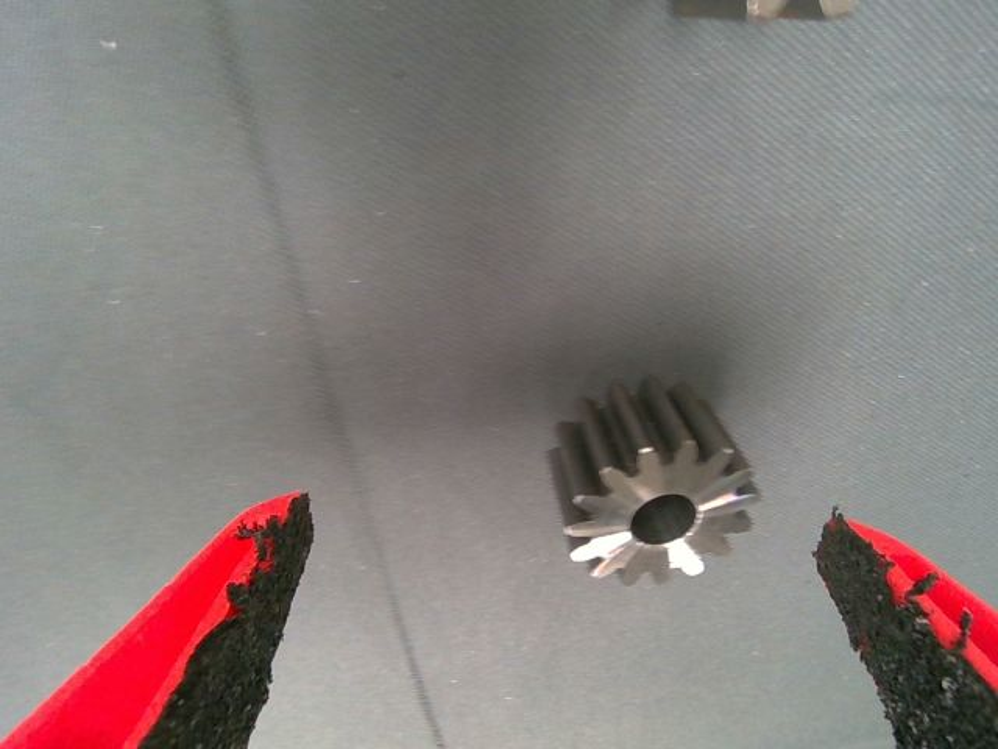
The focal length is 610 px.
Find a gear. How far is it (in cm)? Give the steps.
Position in the image: (655, 500)
Opposite edges: (651, 378), (665, 574)
Size in the image = sqrt((665 - 651)**2 + (574 - 378)**2) = 196 px
Physical size ~ 4.5 cm
Distance = focal length * physical size / size in the image = 610 * 4.5 / 196 = 14.0 cm
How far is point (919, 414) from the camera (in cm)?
15.8
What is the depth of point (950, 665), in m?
0.068
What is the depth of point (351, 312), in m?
0.124
